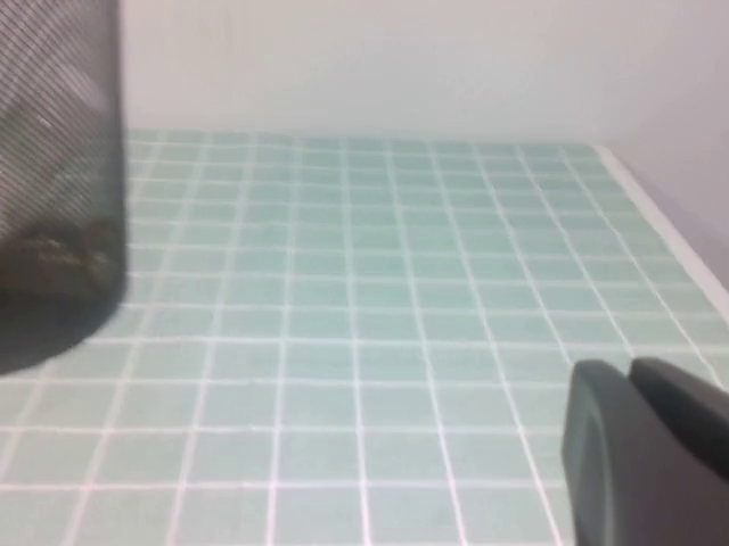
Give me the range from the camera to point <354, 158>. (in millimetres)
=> 718
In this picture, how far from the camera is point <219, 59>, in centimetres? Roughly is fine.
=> 68
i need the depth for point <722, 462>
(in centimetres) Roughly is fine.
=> 9
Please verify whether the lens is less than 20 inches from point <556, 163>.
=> No.
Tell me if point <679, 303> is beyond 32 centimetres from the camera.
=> Yes.
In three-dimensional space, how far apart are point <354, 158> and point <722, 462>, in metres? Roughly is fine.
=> 0.65
